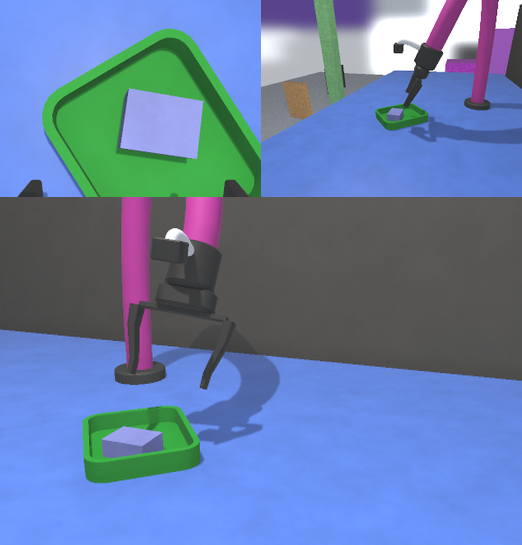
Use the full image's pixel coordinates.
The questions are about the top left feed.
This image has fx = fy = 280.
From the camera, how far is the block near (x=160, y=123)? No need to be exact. Around 20 centimeters.
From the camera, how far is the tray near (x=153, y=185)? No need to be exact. Around 21 centimeters.
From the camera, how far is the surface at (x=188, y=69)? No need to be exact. Around 23 centimeters.
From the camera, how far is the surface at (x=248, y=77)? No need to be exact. Around 24 centimeters.
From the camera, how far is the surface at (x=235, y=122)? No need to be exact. Around 21 centimeters.
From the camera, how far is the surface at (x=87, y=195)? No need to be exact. Around 18 centimeters.
